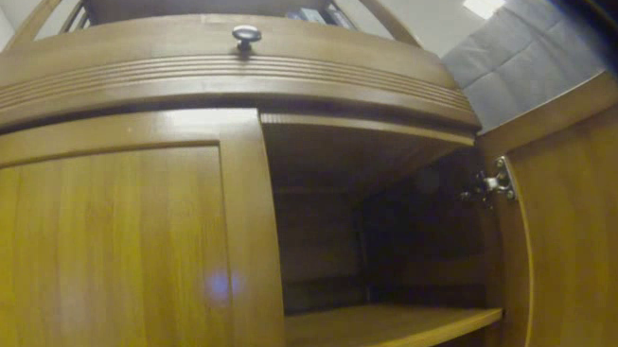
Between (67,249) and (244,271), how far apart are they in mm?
130

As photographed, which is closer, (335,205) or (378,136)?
(378,136)

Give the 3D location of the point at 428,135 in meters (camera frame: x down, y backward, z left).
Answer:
(-0.056, -0.336, -0.141)

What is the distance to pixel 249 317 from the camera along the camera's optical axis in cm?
18.4

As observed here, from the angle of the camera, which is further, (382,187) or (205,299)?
(382,187)

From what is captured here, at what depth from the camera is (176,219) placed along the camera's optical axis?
0.630 ft

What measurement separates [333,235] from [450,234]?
0.854ft

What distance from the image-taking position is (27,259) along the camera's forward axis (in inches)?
5.31

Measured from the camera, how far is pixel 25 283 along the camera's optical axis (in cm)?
12.7

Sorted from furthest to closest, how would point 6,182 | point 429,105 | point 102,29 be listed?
point 429,105 → point 102,29 → point 6,182

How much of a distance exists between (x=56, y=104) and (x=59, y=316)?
0.203 m

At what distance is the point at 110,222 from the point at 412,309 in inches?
16.02

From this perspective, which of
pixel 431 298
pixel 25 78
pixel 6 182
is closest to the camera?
pixel 6 182

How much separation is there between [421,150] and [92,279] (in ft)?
1.287

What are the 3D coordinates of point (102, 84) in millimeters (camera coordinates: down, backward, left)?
(-102, -213, 168)

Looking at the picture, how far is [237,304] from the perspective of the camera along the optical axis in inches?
7.28

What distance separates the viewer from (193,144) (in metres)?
0.221

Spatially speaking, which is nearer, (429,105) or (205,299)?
(205,299)

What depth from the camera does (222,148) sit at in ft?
0.743

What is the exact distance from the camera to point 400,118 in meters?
0.330

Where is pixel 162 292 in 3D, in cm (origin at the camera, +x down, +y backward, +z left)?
(8.9, -16.8, 9.6)

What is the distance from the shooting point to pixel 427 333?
0.240m

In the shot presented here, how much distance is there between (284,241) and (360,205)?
0.193m
